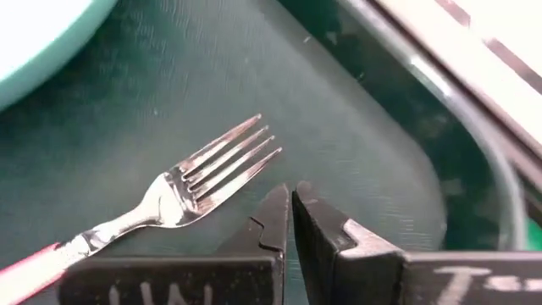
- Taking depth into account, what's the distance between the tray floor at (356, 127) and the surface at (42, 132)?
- around 15.3 cm
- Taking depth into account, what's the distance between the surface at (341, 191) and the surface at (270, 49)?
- around 8.3 cm
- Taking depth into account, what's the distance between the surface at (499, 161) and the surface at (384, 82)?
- around 5.8 cm
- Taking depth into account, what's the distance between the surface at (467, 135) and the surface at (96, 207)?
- around 16.7 cm
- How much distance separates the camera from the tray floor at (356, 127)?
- around 13.9 cm
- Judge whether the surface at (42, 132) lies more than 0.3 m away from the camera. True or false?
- false
